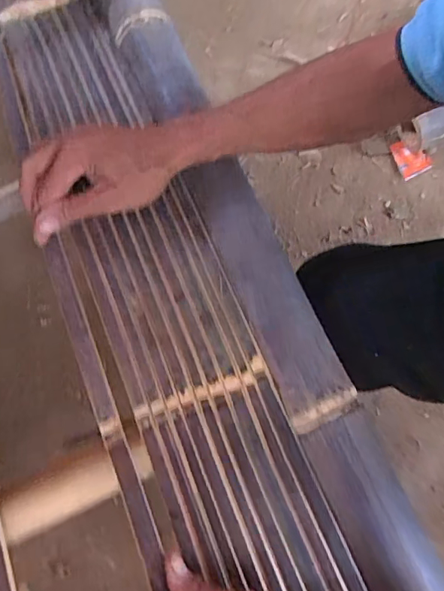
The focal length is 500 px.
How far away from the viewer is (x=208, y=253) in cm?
43.7

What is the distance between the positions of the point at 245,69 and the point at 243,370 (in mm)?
689

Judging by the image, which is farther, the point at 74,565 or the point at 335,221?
the point at 335,221

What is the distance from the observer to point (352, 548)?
1.307 feet

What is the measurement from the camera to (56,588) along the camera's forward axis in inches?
28.51

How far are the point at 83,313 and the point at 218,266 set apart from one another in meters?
0.120

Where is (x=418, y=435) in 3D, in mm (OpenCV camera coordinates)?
(279, 191, 737)

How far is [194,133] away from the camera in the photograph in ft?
1.346

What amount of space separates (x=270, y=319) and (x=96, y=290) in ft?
0.488

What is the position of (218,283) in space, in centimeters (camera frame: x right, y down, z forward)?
(-0.3, -1.4, 43.1)

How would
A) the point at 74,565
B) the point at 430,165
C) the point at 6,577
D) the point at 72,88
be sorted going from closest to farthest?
the point at 6,577 < the point at 72,88 < the point at 74,565 < the point at 430,165

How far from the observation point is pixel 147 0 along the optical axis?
0.495 m

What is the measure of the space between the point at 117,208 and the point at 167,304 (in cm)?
9.3

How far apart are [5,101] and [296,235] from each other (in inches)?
19.04

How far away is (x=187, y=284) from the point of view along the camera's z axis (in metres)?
0.432

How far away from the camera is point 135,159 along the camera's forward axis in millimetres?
402

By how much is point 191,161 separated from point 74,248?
125mm

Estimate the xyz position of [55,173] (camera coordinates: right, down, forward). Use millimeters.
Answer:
(-137, -103, 399)

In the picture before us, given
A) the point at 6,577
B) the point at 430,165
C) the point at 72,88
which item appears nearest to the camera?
the point at 6,577

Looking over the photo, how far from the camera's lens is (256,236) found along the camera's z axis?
438 millimetres

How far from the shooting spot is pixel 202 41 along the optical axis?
2.975ft

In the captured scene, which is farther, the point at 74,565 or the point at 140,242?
the point at 74,565

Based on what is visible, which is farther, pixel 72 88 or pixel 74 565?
pixel 74 565
